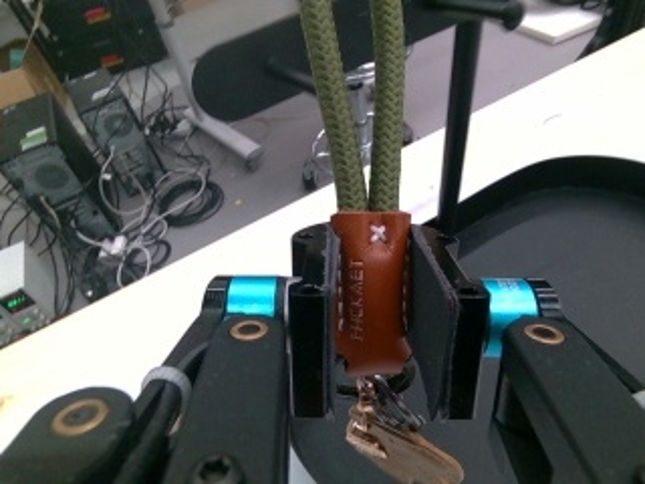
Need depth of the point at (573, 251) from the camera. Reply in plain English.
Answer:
The camera sees the point at (573, 251) at a depth of 0.292 m.
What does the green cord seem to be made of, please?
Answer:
The green cord seems to be made of braided fabric, such as nylon or cotton.
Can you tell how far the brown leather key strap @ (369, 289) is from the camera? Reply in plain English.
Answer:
The brown leather key strap @ (369, 289) lies at roughly 0.087 m from the camera.
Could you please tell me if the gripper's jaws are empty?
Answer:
No, the jaws are holding a brown strap.
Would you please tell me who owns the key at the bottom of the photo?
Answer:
I'm sorry, but I can't tell from the photo who owns the key.
